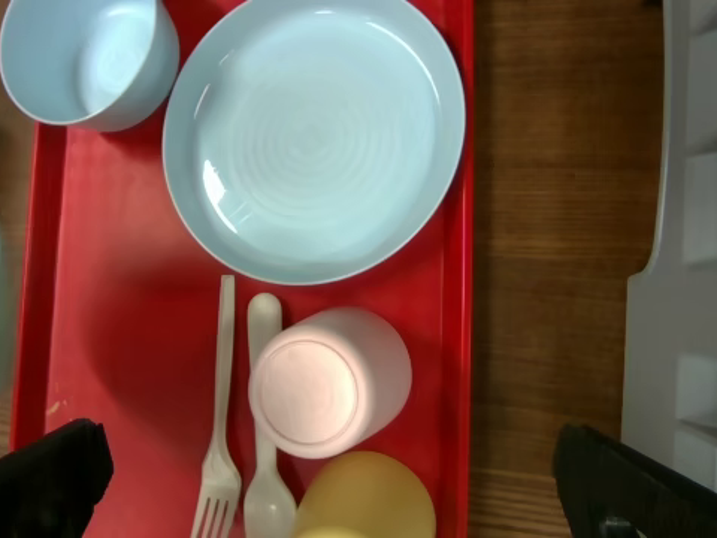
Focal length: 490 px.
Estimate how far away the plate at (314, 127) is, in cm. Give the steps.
Real size ≈ 18.4 cm
Edges: (163, 142), (462, 142)
Size in pixels = 462 − 163 = 299 px
Depth = focal length × real size ÷ size in pixels = 490 × 18.4 ÷ 299 = 30.2 cm
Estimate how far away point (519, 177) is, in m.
0.276
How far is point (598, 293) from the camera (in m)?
0.261
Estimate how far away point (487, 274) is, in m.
0.276
